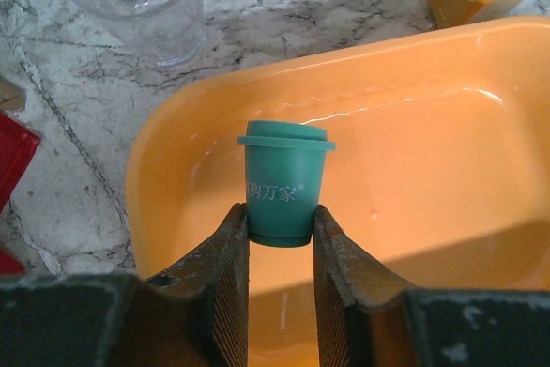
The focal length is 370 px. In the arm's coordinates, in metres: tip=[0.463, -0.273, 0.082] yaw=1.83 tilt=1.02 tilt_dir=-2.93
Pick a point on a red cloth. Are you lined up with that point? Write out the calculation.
Red cloth: at (12, 145)
Where the gripper would land if lowered vertically: (273, 213)
Error right in the image ≈ -0.155 m
Error up in the image ≈ 0.042 m
Image right, in the arm's axes = (cos(yaw), sin(yaw)) = (cos(1.83), sin(1.83)) = (-0.256, 0.967)
Image up, in the arm's axes = (-sin(yaw), cos(yaw)) = (-0.967, -0.256)
Move = error right * image right + error up * image up = -0.155 * (-0.256, 0.967) + 0.042 * (-0.967, -0.256) = (-0.001, -0.161) m
Goal = tip + move = (0.463, -0.273) + (-0.001, -0.161) = (0.462, -0.434) m
Length of the move = sqrt((-0.001)^2 + (-0.161)^2) = 0.161 m
Lined up (within 0.02 m)? 0.161 >= 0.02, so no
